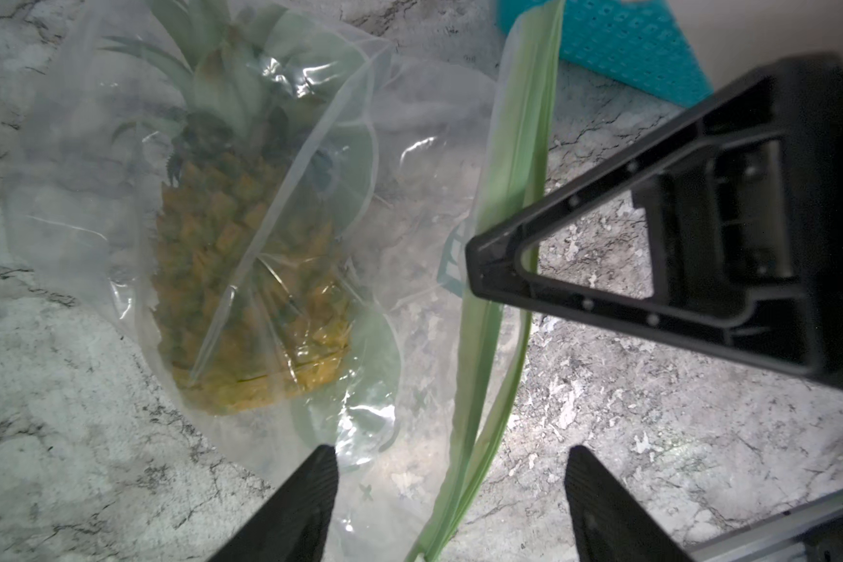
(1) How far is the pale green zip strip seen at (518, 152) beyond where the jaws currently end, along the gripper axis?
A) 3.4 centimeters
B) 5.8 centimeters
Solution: A
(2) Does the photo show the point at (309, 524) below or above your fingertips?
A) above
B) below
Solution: B
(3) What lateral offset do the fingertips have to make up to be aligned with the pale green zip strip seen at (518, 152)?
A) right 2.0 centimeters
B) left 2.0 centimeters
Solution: A
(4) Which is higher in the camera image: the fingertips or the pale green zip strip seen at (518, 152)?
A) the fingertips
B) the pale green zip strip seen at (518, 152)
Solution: B
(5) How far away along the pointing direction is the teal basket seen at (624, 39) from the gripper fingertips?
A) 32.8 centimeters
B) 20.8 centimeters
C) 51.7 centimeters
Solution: B
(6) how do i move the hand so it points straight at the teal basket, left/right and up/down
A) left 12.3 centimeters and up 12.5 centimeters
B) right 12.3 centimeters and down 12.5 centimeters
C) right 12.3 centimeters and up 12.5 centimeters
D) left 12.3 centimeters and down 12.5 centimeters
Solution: C
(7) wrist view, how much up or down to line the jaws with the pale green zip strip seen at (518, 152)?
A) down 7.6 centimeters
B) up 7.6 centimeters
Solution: B
